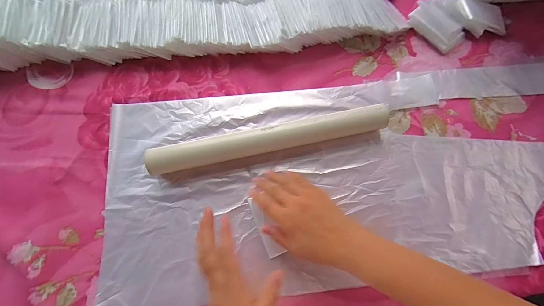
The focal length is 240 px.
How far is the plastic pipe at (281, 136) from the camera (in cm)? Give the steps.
Endpoints: (144, 163), (389, 116)
Physical span: about 37.1 cm
Span in pixels = sqrt((389 - 144)^2 + (163 - 116)^2) = 249 px
Depth = focal length * physical span / span in pixels = 240 * 37.1 / 249 = 35.8 cm
